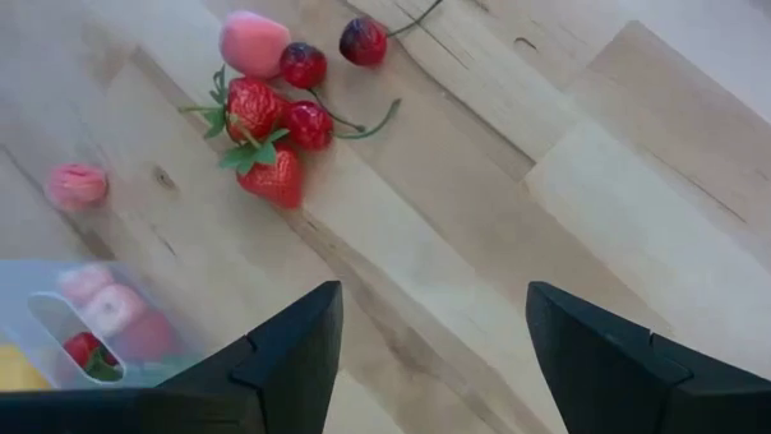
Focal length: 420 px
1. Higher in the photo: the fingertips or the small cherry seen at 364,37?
the small cherry seen at 364,37
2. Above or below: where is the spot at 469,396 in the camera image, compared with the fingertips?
below
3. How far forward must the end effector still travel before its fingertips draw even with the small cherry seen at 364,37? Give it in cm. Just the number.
11.5
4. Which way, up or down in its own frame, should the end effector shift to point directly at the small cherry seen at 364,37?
up
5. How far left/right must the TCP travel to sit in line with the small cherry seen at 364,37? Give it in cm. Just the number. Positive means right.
-3.0
